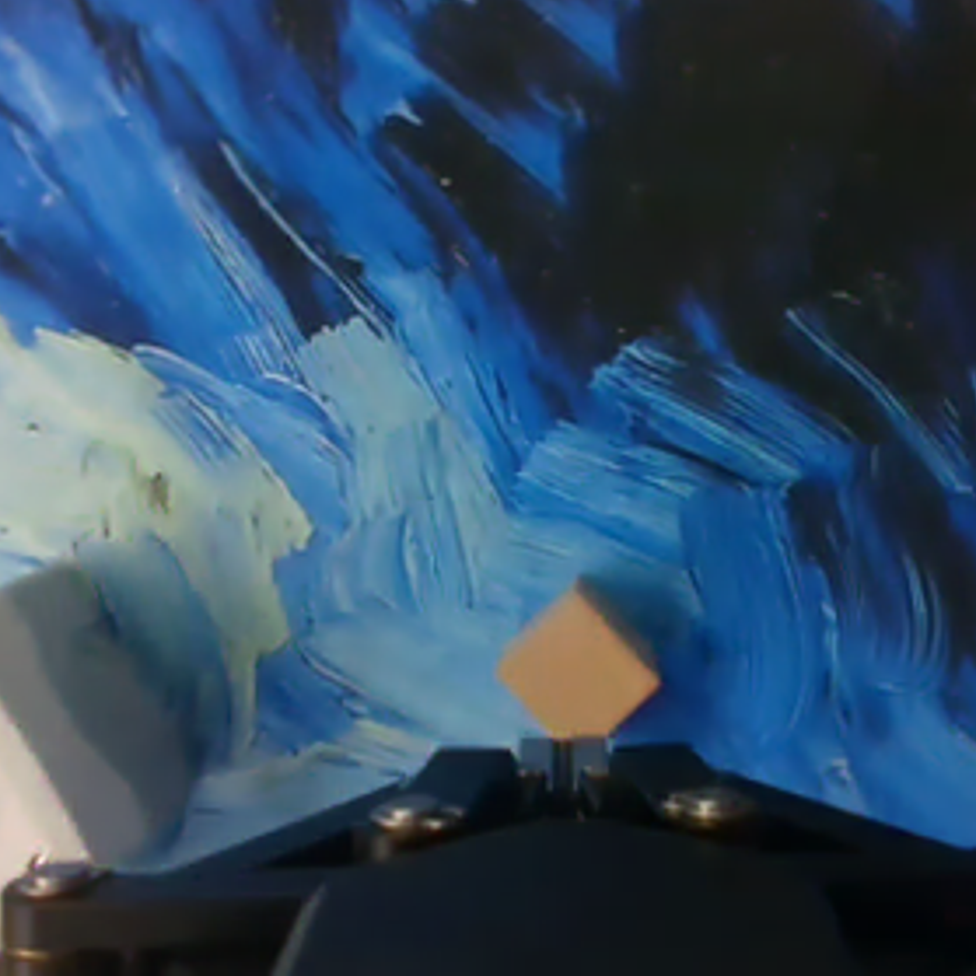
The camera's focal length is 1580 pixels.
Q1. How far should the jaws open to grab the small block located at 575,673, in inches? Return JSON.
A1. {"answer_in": 1.2}

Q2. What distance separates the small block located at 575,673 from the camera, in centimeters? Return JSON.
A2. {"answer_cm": 38.3}

